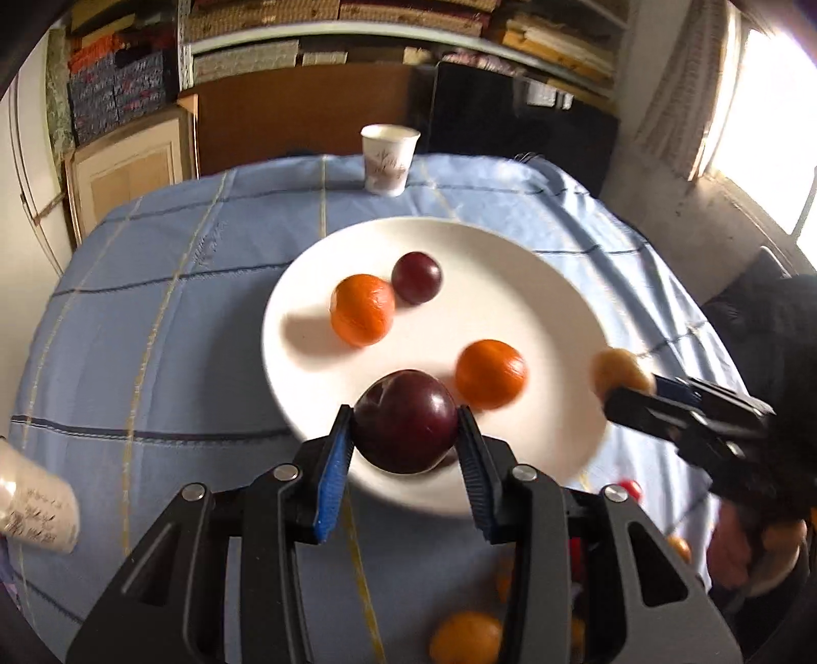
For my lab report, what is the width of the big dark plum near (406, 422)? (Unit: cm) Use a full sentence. The big dark plum near (406, 422) is roughly 3.6 cm across.
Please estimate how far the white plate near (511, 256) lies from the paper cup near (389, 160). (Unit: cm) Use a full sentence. Measured in 3D, the distance from the white plate near (511, 256) to the paper cup near (389, 160) is 19.0 cm.
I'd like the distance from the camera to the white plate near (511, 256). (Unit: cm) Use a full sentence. Measured from the camera, the white plate near (511, 256) is 28.2 cm away.
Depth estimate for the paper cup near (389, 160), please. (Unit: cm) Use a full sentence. From the viewpoint of this photo, the paper cup near (389, 160) is 33.8 cm away.
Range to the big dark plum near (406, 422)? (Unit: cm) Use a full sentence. From where the picture was taken, the big dark plum near (406, 422) is about 9.9 cm away.
